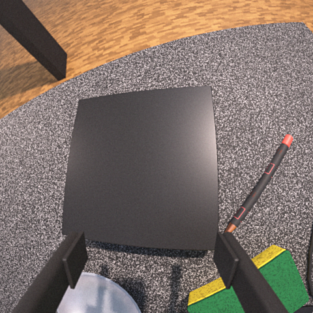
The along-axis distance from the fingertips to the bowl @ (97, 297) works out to 8.3 centimeters.
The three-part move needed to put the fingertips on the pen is 11.7 centimeters to the right, 0.5 centimeters up and 9.3 centimeters forward.
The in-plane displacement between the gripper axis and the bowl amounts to 6.6 centimeters to the left and 14.2 centimeters down.
